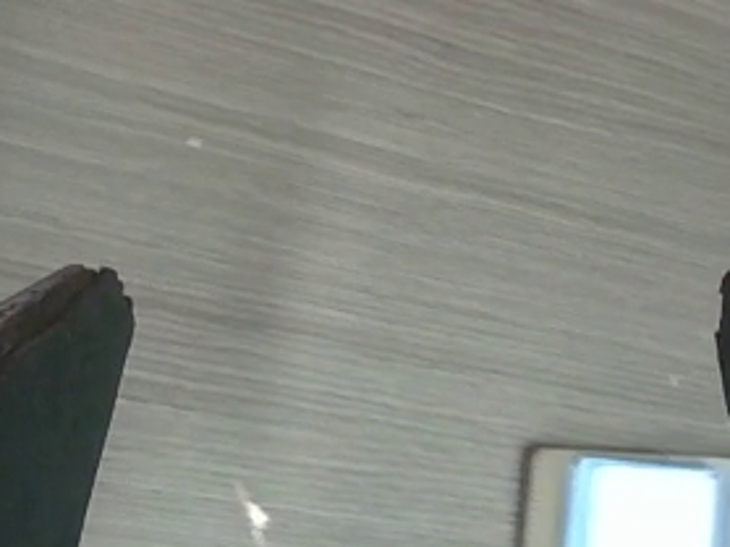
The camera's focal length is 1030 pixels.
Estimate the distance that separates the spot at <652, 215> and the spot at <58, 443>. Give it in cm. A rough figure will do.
31 centimetres

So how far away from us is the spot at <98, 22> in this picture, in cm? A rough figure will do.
34 centimetres

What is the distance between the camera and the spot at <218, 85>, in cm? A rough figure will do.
35 centimetres

